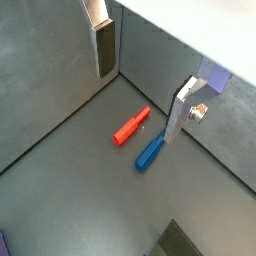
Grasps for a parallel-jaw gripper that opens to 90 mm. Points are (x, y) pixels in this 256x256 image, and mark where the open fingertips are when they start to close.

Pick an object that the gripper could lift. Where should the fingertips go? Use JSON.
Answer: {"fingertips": [[124, 123], [138, 136]]}

